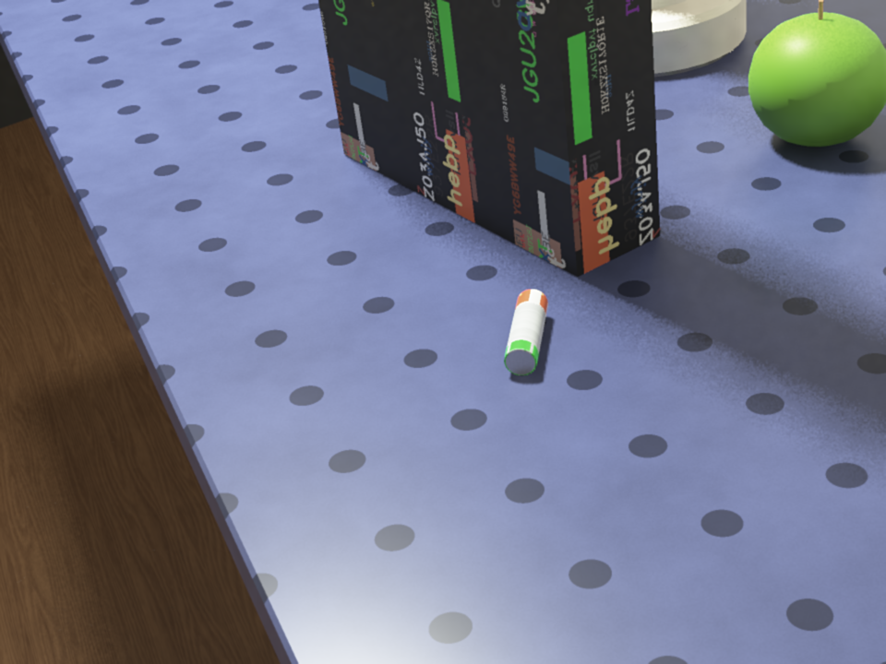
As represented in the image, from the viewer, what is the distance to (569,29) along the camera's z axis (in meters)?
0.619

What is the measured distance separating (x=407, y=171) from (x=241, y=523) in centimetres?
28.4

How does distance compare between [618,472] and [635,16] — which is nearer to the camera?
[618,472]

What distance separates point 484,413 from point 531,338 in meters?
0.043

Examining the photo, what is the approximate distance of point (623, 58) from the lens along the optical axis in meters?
0.645

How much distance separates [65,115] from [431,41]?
33.8 cm

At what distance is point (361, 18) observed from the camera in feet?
2.466

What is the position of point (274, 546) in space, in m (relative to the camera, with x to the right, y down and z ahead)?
(-0.064, 0.082, 0.540)

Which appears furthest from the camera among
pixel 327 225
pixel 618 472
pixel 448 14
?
pixel 327 225

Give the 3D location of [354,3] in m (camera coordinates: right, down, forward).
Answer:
(-0.047, -0.175, 0.750)

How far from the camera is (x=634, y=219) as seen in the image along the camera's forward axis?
0.690 metres

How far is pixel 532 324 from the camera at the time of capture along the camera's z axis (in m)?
0.627

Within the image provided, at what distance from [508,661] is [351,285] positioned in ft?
0.892

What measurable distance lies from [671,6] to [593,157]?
26.2cm

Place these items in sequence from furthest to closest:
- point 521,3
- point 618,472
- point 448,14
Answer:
1. point 448,14
2. point 521,3
3. point 618,472

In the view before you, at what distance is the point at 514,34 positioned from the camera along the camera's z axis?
64.3 cm

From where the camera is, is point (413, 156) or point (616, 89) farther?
point (413, 156)

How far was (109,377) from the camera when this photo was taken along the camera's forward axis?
2.410m

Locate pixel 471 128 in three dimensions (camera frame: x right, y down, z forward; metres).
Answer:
(0.014, -0.102, 0.706)

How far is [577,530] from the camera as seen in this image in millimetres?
527

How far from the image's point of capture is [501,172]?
2.295ft

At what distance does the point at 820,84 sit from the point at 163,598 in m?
1.412
